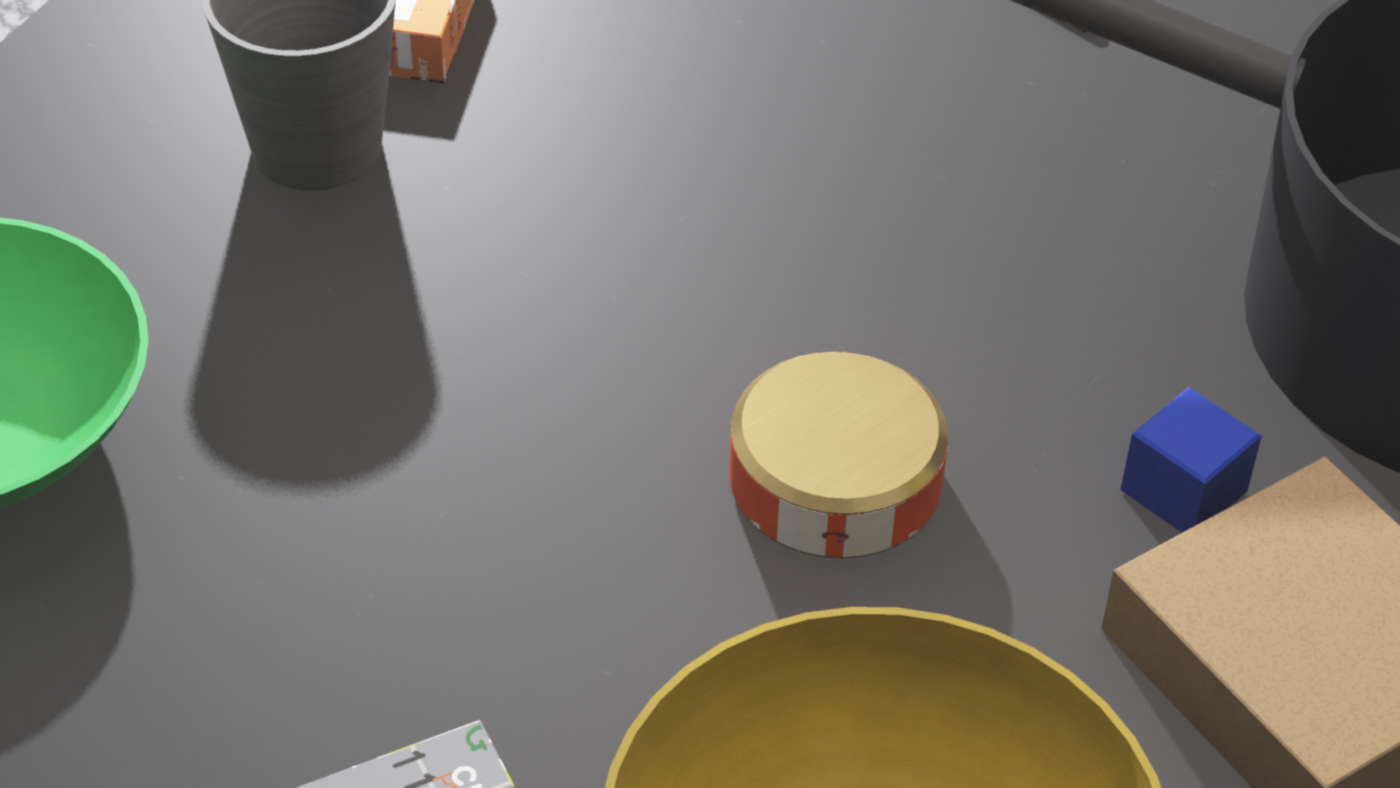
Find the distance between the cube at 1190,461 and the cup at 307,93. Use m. about 0.397 meters
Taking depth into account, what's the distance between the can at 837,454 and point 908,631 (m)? about 0.111 meters
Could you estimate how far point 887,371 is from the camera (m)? about 1.076 meters
